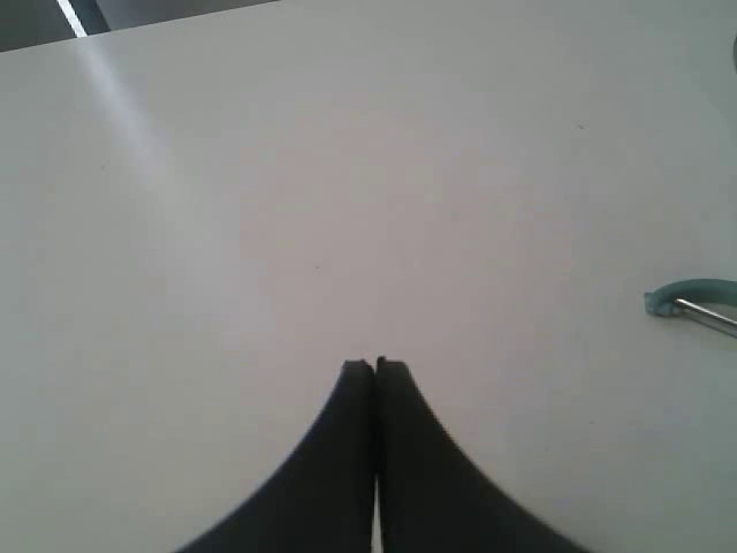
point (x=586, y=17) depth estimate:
0.505 meters
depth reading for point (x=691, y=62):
0.421 meters
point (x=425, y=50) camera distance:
0.515 meters
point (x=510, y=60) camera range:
0.474 meters
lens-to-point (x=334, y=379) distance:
0.268 meters
